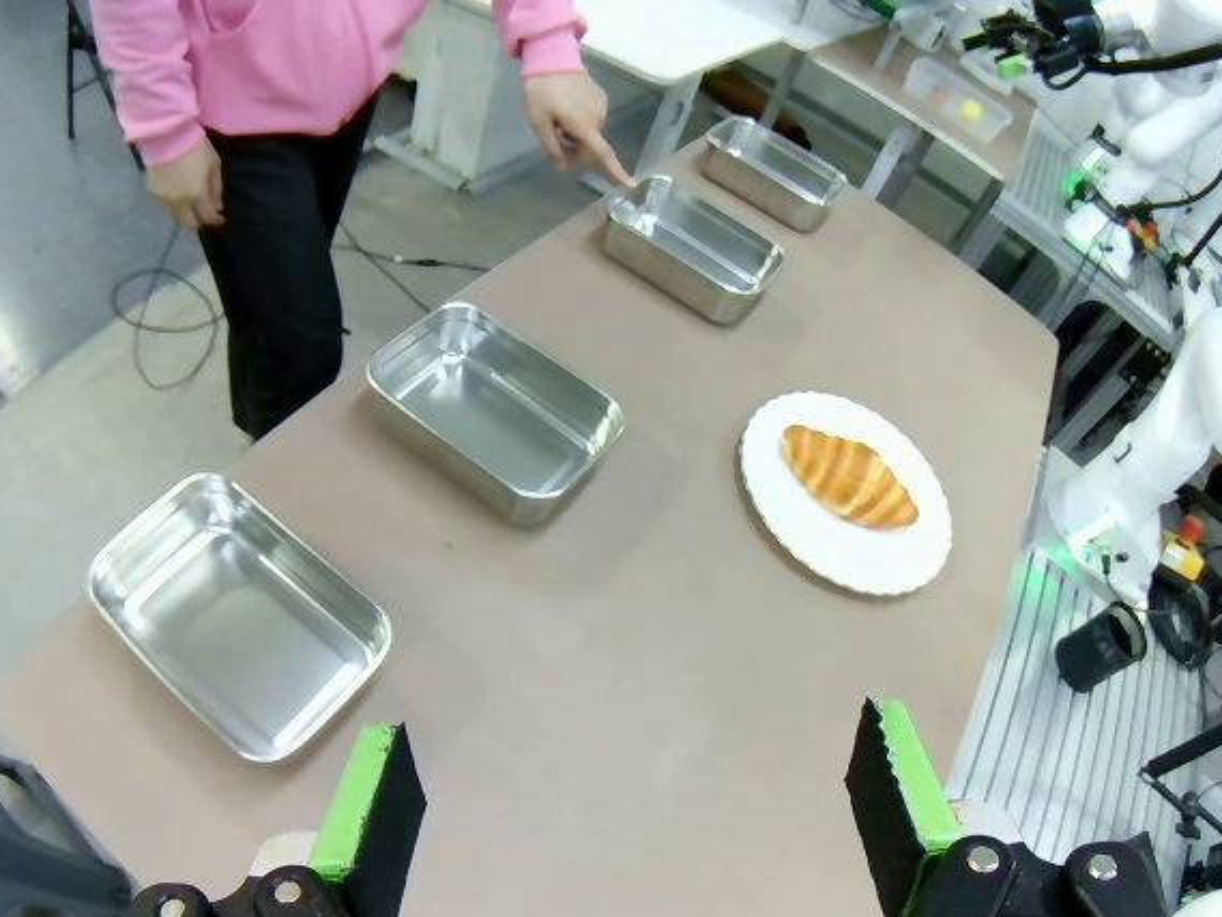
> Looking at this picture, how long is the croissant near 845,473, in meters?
0.141m
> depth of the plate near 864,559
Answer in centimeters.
65.7cm
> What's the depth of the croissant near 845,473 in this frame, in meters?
0.682m
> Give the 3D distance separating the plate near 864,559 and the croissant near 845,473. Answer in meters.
0.082m
